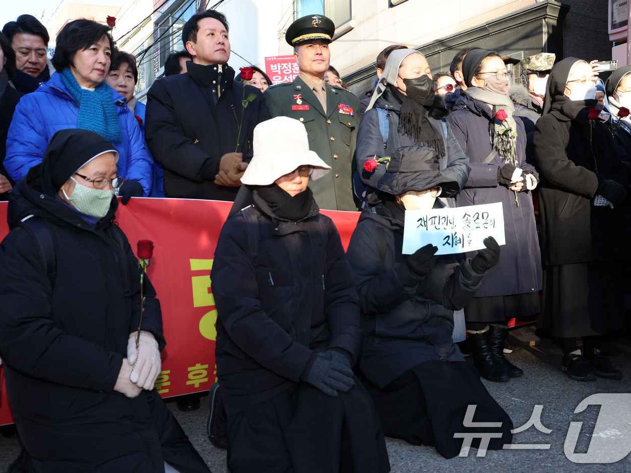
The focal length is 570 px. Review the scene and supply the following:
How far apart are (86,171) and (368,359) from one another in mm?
1944

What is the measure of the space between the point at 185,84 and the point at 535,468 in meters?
3.23

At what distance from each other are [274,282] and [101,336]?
2.80 feet

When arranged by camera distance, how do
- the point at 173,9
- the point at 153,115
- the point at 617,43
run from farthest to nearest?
the point at 173,9 > the point at 617,43 > the point at 153,115

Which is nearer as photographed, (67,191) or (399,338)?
(67,191)

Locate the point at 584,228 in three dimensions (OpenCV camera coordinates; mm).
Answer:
(2015, -57, 4316)

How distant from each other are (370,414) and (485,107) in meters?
2.84

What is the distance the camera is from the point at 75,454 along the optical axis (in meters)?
2.29

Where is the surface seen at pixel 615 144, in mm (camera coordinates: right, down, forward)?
(2699, -824, 5194)

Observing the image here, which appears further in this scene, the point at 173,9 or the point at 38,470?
the point at 173,9

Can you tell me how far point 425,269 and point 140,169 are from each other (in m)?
2.04

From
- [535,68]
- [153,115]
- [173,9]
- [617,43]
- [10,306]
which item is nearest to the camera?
[10,306]

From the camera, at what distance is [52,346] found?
7.34 ft

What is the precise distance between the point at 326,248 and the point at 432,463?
1277 mm

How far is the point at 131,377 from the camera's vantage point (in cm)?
241

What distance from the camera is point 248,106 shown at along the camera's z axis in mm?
4168

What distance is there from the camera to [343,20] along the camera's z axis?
1587 centimetres

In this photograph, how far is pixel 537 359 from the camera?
187 inches

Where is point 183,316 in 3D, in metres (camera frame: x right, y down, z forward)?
(-0.84, 0.51, 3.61)

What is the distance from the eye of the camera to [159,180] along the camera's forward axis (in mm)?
4259

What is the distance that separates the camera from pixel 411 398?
3.23 m

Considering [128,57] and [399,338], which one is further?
[128,57]

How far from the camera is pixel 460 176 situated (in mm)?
3995
